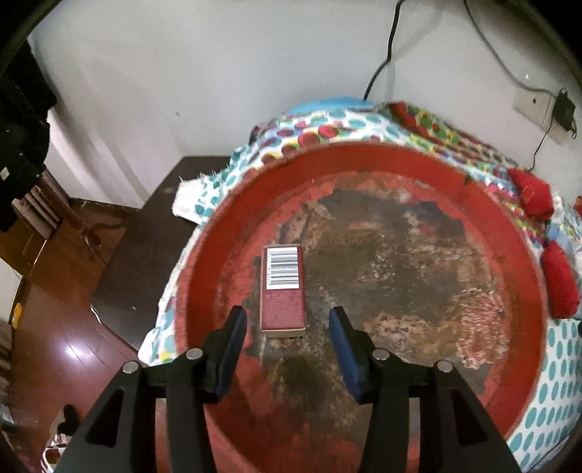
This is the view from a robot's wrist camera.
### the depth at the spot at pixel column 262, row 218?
0.213 m

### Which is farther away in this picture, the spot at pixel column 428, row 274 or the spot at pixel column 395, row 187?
the spot at pixel column 395, row 187

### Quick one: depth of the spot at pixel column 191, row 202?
0.441 m

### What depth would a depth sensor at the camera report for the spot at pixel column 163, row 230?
0.422 m

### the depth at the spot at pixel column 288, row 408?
0.127 m

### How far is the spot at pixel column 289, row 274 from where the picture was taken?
0.150 m

